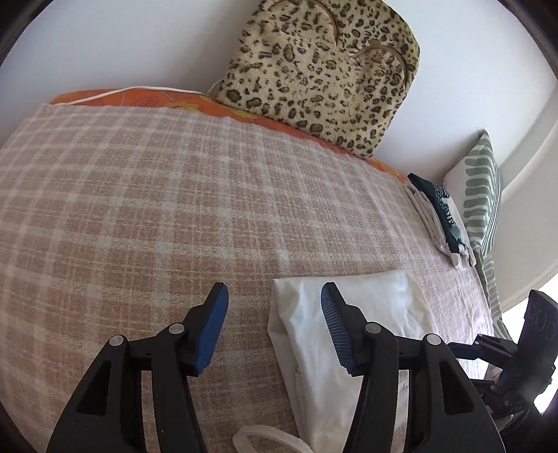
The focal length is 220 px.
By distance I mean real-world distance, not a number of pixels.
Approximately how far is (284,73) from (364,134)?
21.1 centimetres

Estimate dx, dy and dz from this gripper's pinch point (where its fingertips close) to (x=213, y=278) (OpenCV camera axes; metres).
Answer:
(-0.043, 0.000, 0.014)

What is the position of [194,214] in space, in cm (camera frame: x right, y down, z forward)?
(-6.6, -1.3, 16.7)

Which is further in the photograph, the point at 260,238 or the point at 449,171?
the point at 449,171

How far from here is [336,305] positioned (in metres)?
0.089

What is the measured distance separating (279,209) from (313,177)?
0.094 meters

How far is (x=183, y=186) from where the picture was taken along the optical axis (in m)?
0.178

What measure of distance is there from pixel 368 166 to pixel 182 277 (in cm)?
41.9

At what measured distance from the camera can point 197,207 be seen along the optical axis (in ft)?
0.566

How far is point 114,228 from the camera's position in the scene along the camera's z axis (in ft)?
0.420

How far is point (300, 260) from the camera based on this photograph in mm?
187

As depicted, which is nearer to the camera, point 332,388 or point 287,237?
point 332,388

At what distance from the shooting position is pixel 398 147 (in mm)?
553

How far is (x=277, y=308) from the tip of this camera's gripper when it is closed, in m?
0.022

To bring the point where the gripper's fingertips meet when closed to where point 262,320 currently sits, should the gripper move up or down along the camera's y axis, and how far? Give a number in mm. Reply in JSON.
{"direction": "down", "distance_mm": 29}

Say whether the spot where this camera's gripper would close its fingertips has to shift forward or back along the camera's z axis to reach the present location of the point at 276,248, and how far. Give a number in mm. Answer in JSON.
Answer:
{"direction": "forward", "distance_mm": 52}

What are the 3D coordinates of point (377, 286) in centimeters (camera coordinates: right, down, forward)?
(10.3, 5.7, 19.0)

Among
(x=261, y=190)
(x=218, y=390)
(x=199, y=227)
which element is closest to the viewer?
(x=218, y=390)

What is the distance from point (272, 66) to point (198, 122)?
0.550ft

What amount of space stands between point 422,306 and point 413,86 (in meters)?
0.537

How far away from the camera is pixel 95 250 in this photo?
0.369ft

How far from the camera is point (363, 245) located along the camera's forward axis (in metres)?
0.239

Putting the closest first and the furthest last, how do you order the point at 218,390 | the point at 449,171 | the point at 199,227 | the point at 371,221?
1. the point at 218,390
2. the point at 199,227
3. the point at 371,221
4. the point at 449,171

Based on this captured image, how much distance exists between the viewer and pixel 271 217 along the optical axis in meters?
0.201

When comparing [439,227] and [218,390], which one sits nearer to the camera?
[218,390]

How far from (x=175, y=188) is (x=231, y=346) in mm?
138

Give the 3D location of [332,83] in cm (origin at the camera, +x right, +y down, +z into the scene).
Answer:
(10.8, -27.0, 31.7)
